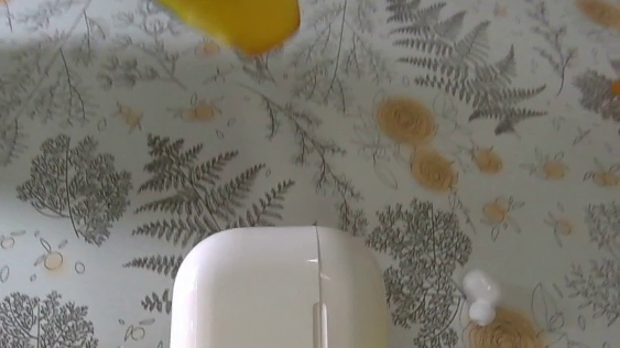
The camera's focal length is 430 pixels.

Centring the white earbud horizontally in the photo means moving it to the left.
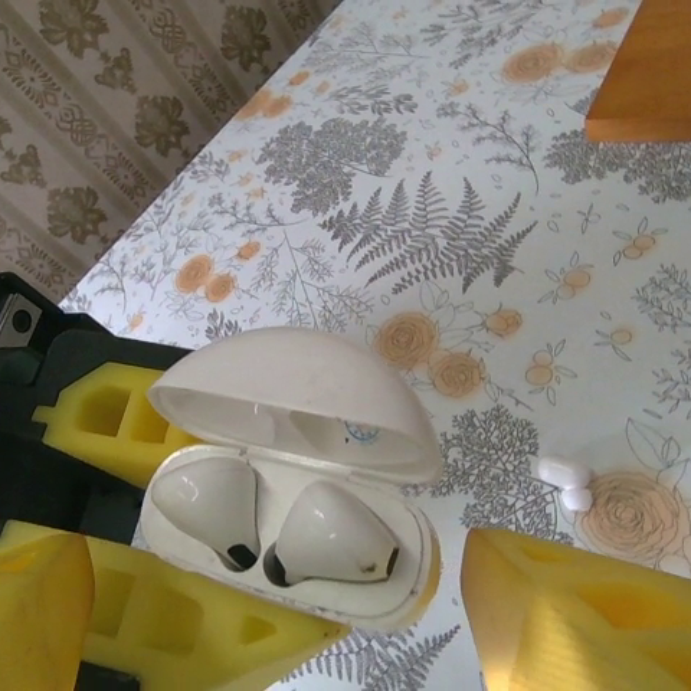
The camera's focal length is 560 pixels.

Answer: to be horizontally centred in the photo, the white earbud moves right.
